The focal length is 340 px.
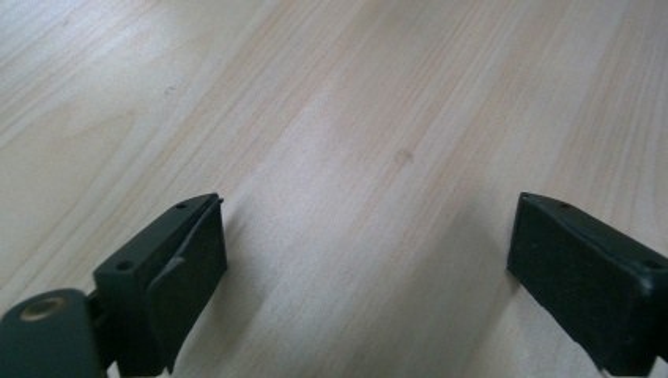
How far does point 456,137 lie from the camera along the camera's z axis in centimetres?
11.7

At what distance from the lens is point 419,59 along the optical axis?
129 mm

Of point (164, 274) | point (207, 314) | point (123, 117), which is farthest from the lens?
point (123, 117)

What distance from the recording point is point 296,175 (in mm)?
112

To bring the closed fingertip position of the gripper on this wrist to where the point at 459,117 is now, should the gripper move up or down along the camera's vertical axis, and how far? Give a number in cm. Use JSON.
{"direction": "up", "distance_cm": 3.3}

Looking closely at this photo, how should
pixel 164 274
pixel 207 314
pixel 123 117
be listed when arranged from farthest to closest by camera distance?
pixel 123 117 > pixel 207 314 > pixel 164 274

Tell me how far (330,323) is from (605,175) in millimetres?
102

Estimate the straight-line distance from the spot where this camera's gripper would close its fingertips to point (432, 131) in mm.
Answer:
37

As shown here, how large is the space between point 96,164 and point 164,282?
2.89 inches

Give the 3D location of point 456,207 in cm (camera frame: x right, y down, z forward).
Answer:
(3.9, 0.6, 10.9)

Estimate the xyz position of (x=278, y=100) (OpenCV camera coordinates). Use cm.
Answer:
(-2.0, -3.2, 12.2)

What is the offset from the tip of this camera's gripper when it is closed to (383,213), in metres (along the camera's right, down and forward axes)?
(0.006, 0.000, -0.005)

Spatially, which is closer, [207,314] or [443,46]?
[207,314]

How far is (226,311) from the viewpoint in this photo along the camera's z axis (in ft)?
0.32

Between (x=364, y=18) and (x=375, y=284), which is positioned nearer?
(x=375, y=284)

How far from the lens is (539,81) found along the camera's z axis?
126mm

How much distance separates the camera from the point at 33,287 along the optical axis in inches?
3.94

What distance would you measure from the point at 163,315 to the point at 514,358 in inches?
3.56

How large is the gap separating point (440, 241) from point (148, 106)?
11.0 centimetres

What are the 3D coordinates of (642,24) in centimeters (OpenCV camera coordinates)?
(12.3, -6.6, 13.6)

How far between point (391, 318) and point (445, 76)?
87 mm

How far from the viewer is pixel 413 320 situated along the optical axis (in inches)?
3.83

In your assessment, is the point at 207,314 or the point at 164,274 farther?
the point at 207,314

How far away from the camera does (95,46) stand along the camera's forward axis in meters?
0.13

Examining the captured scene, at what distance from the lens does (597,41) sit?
0.13m

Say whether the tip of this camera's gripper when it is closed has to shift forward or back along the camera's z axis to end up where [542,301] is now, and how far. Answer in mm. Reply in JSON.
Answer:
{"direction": "back", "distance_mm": 34}

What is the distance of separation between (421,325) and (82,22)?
16.6 cm
